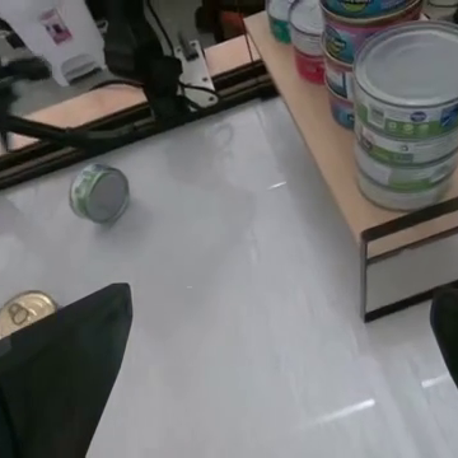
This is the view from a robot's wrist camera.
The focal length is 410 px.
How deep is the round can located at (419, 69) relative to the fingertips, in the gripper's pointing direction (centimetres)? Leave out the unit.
20.0
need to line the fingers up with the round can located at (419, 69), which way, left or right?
right
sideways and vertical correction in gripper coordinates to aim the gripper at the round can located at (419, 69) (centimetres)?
right: 10.5, up: 6.1
